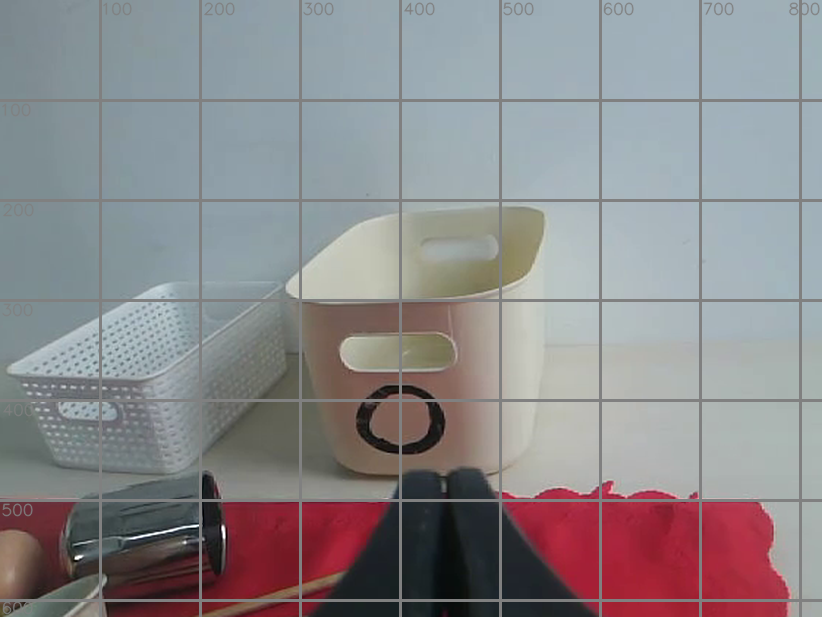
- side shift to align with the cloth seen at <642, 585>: right 4.5 in
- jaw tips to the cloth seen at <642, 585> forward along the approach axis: 8.5 in
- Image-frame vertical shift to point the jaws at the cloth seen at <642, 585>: down
